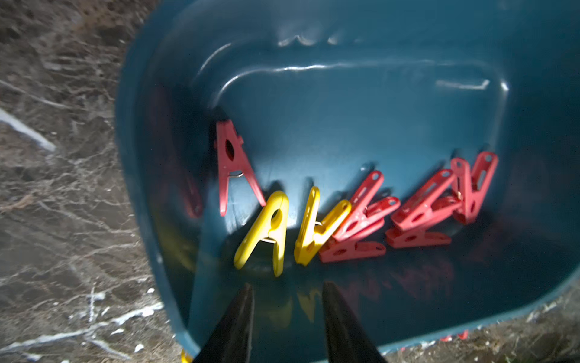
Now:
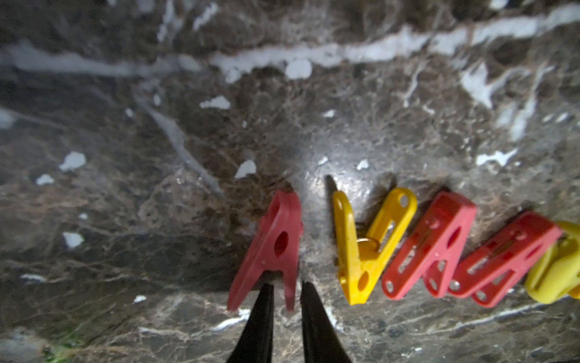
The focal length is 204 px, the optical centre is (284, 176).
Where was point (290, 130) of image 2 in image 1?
[154, 330]
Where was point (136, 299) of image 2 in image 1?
out of view
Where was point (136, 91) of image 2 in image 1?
[86, 336]
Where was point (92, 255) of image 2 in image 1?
out of view
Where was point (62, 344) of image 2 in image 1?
out of view
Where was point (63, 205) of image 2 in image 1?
out of view
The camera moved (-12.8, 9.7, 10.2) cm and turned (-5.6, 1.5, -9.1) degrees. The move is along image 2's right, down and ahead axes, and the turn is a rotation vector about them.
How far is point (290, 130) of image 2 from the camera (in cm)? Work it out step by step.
In image 1: (154, 330)
Lens distortion: small, but non-square pixels can throw off triangulation
Estimated depth ≈ 7.1 cm
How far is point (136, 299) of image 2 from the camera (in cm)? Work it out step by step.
In image 1: out of view, so can't triangulate
Estimated depth ≈ 9.2 cm
